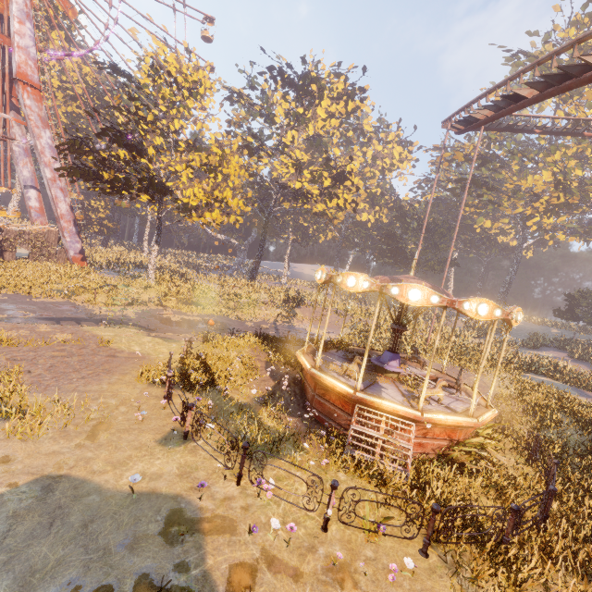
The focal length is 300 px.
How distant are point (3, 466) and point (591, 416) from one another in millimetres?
19991

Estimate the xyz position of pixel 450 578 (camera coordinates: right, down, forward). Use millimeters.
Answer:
(2693, 4941, 5176)

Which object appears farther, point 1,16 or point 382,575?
point 1,16

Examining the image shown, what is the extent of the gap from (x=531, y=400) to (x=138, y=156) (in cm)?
2844

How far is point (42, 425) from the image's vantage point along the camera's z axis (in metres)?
6.88

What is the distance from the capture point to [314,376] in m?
10.7

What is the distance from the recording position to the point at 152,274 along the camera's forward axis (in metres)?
27.0

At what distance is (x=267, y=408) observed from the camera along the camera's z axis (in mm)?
10906

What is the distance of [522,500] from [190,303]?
2490cm

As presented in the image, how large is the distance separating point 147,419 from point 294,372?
679 centimetres

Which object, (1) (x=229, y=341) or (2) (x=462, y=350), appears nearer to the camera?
(1) (x=229, y=341)

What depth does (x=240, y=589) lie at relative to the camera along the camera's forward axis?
4.50 m

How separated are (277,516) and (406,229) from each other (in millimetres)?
54610

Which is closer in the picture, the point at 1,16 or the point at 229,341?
the point at 229,341

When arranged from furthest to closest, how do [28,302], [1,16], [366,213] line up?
1. [366,213]
2. [1,16]
3. [28,302]

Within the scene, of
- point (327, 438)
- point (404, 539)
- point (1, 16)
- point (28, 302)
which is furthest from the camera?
point (1, 16)

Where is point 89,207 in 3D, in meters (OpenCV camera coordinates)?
(-33.48, -14.31, 47.94)

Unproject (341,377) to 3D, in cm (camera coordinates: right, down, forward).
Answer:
(171, 306, 1106)

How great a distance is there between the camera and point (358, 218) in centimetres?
5881

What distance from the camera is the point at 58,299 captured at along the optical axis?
20.2 metres

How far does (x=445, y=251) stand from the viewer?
1997 inches

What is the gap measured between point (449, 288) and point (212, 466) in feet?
235

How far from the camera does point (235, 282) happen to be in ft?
124
